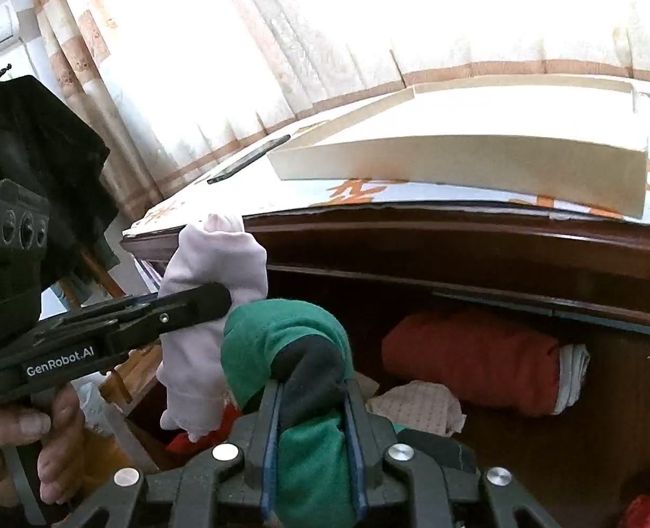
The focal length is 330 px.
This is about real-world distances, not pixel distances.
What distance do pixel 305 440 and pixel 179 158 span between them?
1292 millimetres

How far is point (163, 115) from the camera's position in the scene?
1006 mm

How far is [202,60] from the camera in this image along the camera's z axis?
30.12 inches

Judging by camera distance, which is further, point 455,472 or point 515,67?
point 515,67

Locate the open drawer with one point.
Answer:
(624, 391)

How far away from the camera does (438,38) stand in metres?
0.509

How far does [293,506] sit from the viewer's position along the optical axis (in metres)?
0.069

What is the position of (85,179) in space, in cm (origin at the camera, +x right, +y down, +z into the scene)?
(-91.7, -35.9, 97.3)

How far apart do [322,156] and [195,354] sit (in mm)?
167

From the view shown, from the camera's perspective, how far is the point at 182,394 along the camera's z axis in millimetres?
161

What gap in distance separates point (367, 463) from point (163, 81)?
3.938 feet

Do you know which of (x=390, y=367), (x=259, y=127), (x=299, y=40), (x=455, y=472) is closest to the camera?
(x=455, y=472)

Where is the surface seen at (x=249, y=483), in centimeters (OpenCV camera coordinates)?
(-1.7, 4.8, 5.8)

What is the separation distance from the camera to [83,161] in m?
0.942

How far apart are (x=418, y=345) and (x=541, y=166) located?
0.520ft

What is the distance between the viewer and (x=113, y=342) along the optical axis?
11.4 centimetres

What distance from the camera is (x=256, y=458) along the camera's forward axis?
0.209 ft

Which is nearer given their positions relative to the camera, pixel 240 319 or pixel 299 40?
pixel 240 319
